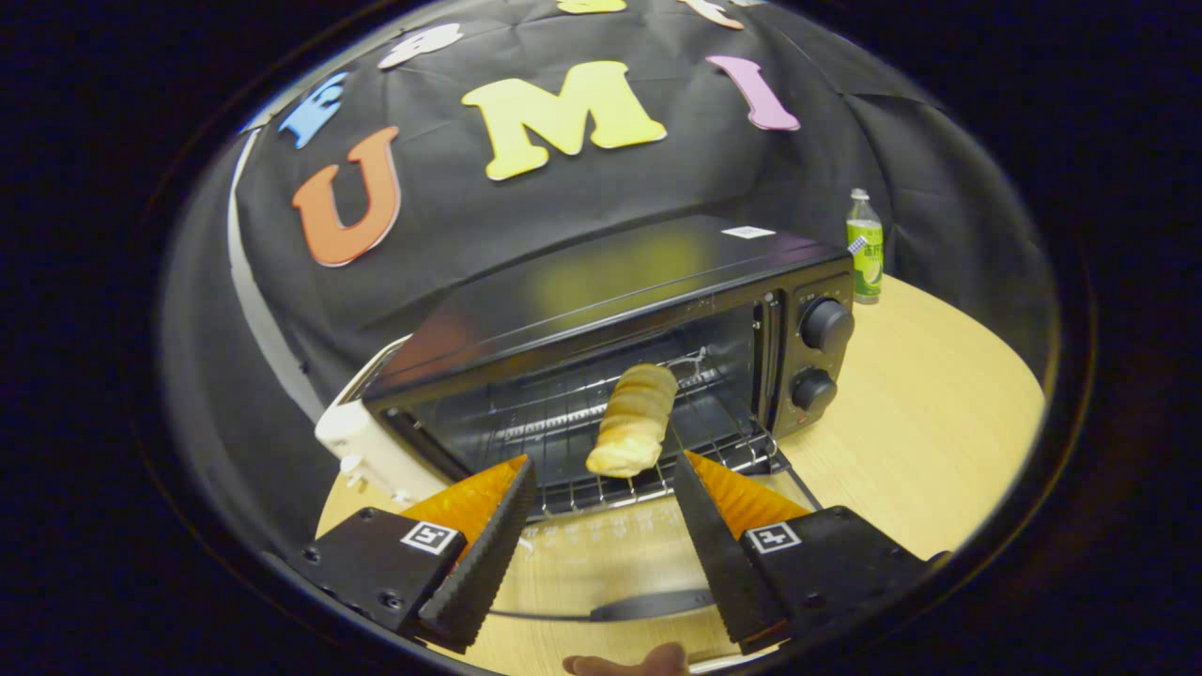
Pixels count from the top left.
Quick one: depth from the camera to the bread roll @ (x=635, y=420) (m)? 0.178 m.
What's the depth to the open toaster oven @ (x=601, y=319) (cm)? 13.1 cm.
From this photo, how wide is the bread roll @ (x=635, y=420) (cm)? 4.1 cm.
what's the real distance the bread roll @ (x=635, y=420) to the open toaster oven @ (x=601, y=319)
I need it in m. 0.083 m.
